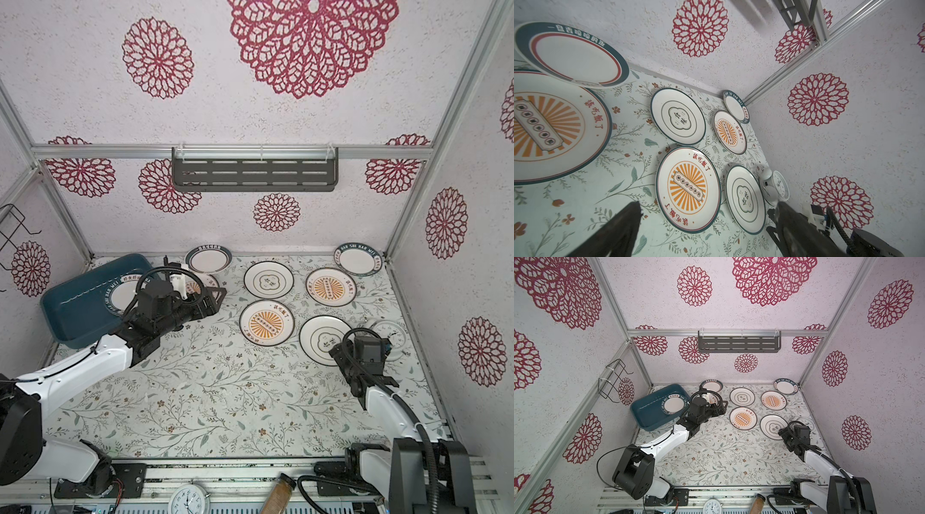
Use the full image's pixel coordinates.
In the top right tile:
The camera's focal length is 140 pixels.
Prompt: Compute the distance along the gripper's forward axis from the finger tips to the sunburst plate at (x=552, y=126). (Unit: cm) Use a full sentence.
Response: Depth-wise, along the approach, the sunburst plate at (x=552, y=126) lies in front of the fingers by 14.9 cm.

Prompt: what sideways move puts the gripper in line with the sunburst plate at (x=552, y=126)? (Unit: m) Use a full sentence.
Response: Measured left/right from the fingertips, the sunburst plate at (x=552, y=126) sits 0.249 m left.

